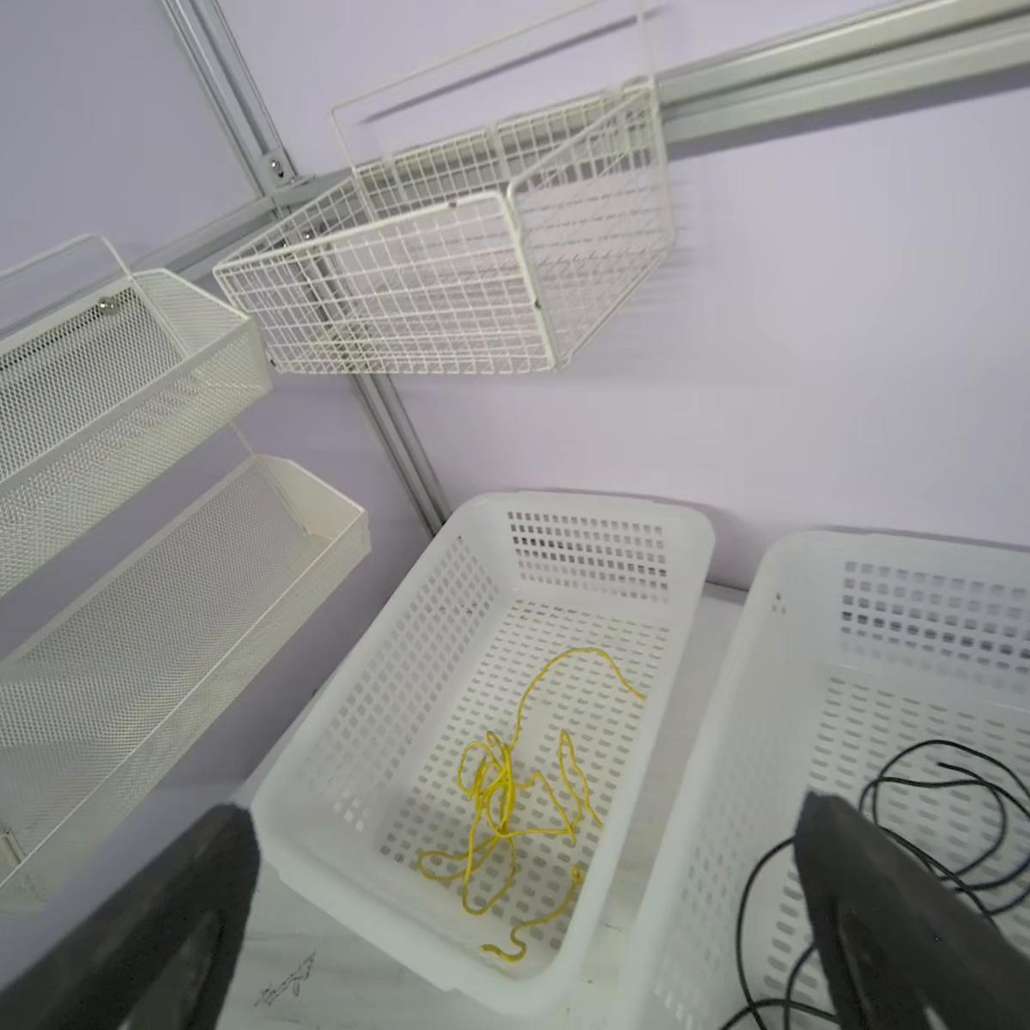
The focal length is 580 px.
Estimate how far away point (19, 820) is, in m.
0.437
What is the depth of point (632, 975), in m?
0.276
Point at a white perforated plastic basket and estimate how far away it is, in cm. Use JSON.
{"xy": [542, 573], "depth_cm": 60.3}
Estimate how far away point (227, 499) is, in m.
0.536
